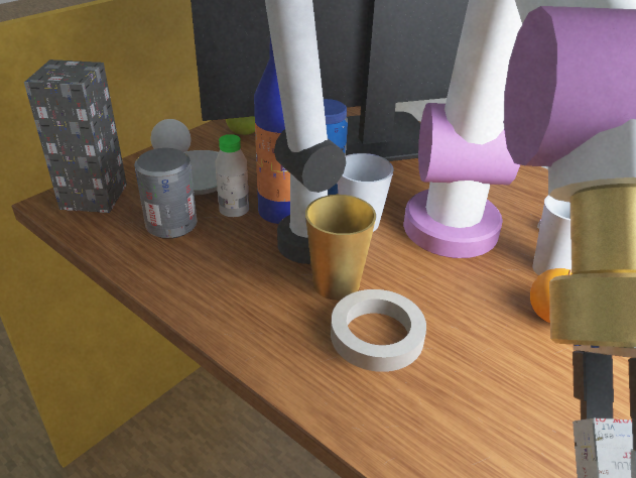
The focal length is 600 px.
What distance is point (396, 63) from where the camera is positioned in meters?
1.00

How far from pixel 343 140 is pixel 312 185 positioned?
0.18m

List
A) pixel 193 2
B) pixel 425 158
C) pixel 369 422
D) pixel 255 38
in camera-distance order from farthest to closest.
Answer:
pixel 255 38
pixel 193 2
pixel 425 158
pixel 369 422

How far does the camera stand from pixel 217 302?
75.8 centimetres

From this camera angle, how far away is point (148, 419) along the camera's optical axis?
1.73m

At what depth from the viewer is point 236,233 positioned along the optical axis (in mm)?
874

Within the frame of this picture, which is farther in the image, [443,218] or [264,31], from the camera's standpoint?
[264,31]

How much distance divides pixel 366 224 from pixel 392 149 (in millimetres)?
353

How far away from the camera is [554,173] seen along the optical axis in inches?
15.79

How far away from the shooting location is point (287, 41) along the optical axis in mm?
640

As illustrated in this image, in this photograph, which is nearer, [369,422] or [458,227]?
[369,422]

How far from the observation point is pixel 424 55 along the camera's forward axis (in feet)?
3.41

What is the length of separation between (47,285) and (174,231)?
61.4 centimetres

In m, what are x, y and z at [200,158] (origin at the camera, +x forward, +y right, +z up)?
(1.008, -0.197, 0.134)

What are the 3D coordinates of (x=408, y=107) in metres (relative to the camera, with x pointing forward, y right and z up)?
(1.536, 0.231, 0.335)

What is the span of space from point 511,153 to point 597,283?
12.1 cm

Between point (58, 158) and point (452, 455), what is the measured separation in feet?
2.13

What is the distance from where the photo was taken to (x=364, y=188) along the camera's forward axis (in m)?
0.82

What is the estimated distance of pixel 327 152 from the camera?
731mm

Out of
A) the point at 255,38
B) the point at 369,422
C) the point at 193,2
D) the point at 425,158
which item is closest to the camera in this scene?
the point at 369,422

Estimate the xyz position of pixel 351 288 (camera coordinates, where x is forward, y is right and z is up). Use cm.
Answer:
(76.0, 4.2, -6.3)

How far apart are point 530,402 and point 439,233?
0.870 feet
